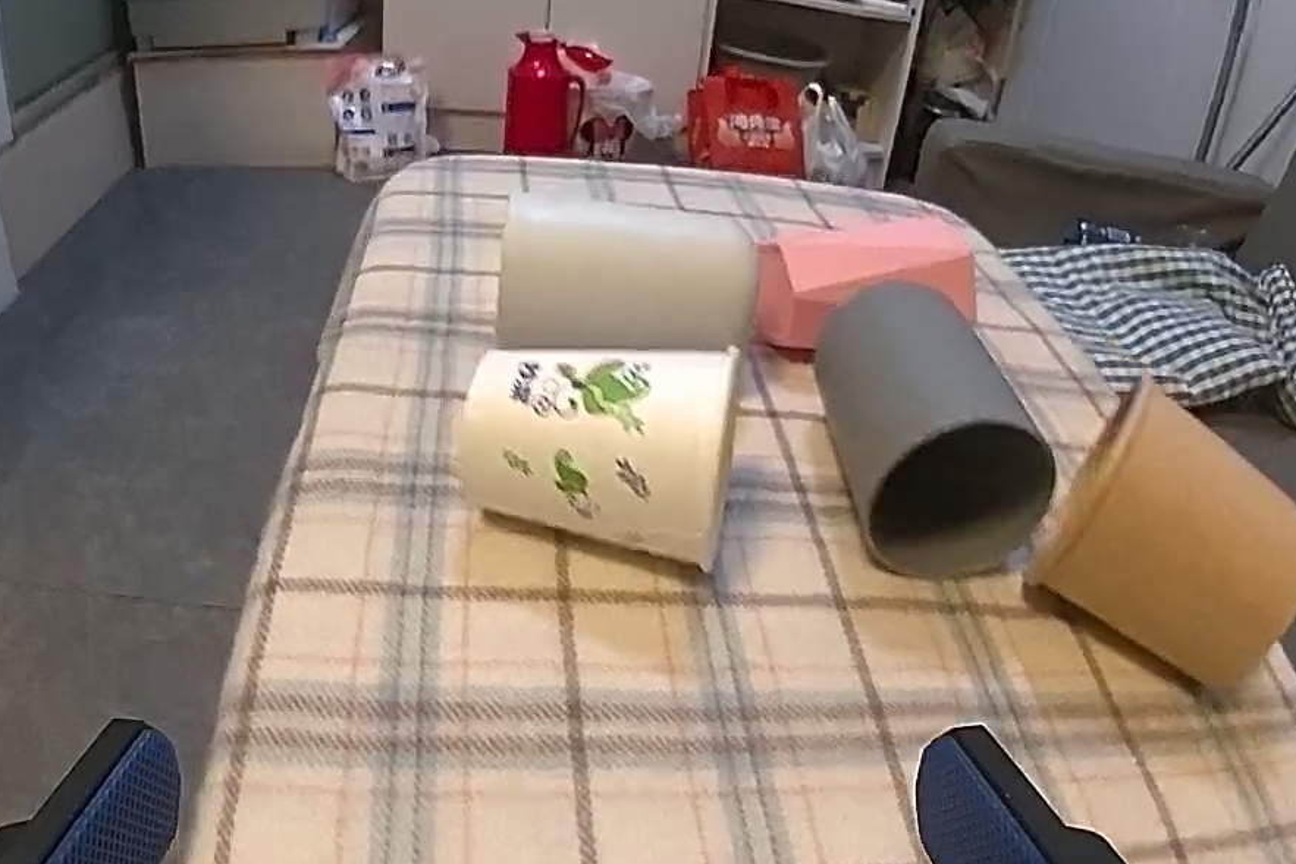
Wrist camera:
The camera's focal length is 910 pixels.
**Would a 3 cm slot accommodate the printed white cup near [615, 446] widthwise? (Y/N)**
N.

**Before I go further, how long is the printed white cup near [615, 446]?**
Roughly 8.5 cm.

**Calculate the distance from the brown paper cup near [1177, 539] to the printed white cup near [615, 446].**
Roughly 18.5 cm.

